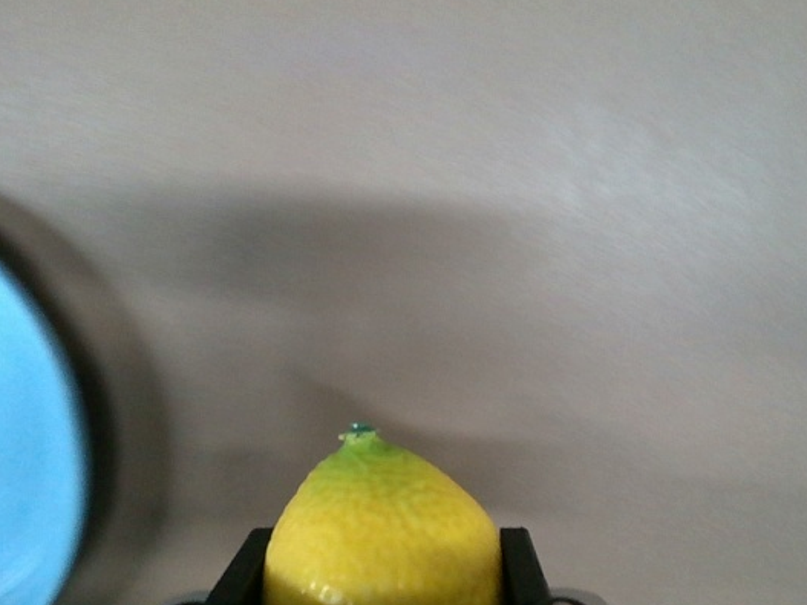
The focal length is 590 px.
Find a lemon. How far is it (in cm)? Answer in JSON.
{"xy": [383, 555], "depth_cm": 11.6}
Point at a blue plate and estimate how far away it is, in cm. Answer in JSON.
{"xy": [13, 451], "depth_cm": 21.8}
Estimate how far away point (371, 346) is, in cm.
21.0
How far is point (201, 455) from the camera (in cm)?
22.2
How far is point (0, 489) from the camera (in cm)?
22.1
